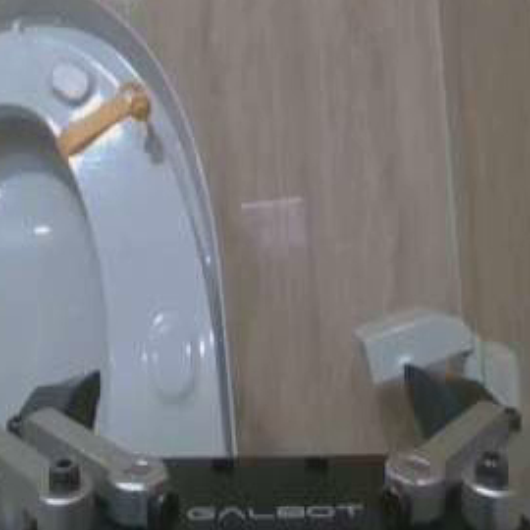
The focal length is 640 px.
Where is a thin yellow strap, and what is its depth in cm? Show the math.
Pixel: (132, 105)
Endpoints: (57, 139), (147, 96)
Size in the image = sqrt((147 - 57)**2 + (139 - 96)**2) = 100 px
Actual size ~ 8.0 cm
Distance from the camera = focal length * actual size / size in the image = 640 * 8.0 / 100 = 51.2 cm
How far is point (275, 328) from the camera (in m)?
0.802
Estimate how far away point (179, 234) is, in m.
0.498
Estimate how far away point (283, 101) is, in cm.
83.5
